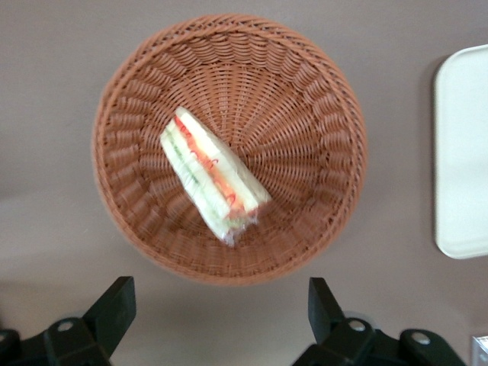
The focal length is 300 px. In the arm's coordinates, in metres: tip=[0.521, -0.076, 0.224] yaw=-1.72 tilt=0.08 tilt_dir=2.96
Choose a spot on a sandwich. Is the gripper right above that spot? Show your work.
Sandwich: pixel (213, 175)
Where the gripper would land: (231, 219)
Gap right in the picture ≈ -0.018 m
Gap up in the picture ≈ 0.034 m
Picture right, in the arm's axes = (cos(yaw), sin(yaw)) = (cos(-1.72), sin(-1.72)) = (-0.149, -0.989)
Picture up, in the arm's axes = (-sin(yaw), cos(yaw)) = (0.989, -0.149)
Move = gap right · picture right + gap up · picture up = -0.018 · (-0.149, -0.989) + 0.034 · (0.989, -0.149) = (0.036, 0.013) m
Target = tip + move = (0.521, -0.076) + (0.036, 0.013) = (0.557, -0.063) m
Distance to move = √(0.036² + 0.013²) = 0.038 m
Lined up (within 0.02 m)? 0.038 ≥ 0.02, so no
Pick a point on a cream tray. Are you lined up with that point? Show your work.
Cream tray: pixel (465, 152)
Where the gripper would land: (231, 219)
Gap right in the picture ≈ 0.289 m
Gap up in the picture ≈ 0.039 m
Picture right, in the arm's axes = (cos(yaw), sin(yaw)) = (cos(-1.72), sin(-1.72)) = (-0.149, -0.989)
Picture up, in the arm's axes = (-sin(yaw), cos(yaw)) = (0.989, -0.149)
Move = gap right · picture right + gap up · picture up = 0.289 · (-0.149, -0.989) + 0.039 · (0.989, -0.149) = (-0.004, -0.292) m
Target = tip + move = (0.521, -0.076) + (-0.004, -0.292) = (0.517, -0.368) m
Distance to move = √((-0.004)² + (-0.292)²) = 0.292 m
Lined up (within 0.02 m)? 0.292 ≥ 0.02, so no
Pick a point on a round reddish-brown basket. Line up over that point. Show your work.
Round reddish-brown basket: pixel (305, 91)
Where the gripper would land: (231, 219)
Gap right in the picture ≈ 0.080 m
Gap up in the picture ≈ 0.112 m
Picture right, in the arm's axes = (cos(yaw), sin(yaw)) = (cos(-1.72), sin(-1.72)) = (-0.149, -0.989)
Picture up, in the arm's axes = (-sin(yaw), cos(yaw)) = (0.989, -0.149)
Move = gap right · picture right + gap up · picture up = 0.080 · (-0.149, -0.989) + 0.112 · (0.989, -0.149) = (0.099, -0.096) m
Target = tip + move = (0.521, -0.076) + (0.099, -0.096) = (0.620, -0.172) m
Distance to move = √(0.099² + (-0.096)²) = 0.138 m
Lined up before moving (within 0.02 m)? 0.138 ≥ 0.02, so no
